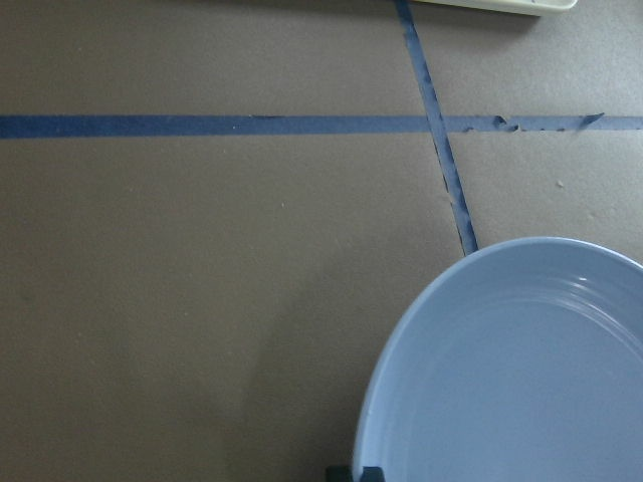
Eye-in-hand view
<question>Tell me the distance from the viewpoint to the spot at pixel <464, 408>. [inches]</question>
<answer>8.2 inches.</answer>
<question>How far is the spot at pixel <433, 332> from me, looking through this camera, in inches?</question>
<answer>8.0 inches.</answer>
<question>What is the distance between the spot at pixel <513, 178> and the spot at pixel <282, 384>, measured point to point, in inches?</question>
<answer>6.8 inches.</answer>
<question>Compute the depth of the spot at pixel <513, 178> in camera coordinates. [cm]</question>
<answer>26.3 centimeters.</answer>
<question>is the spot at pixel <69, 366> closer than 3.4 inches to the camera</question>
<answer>No.</answer>
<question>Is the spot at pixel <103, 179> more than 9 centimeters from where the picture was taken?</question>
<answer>Yes.</answer>
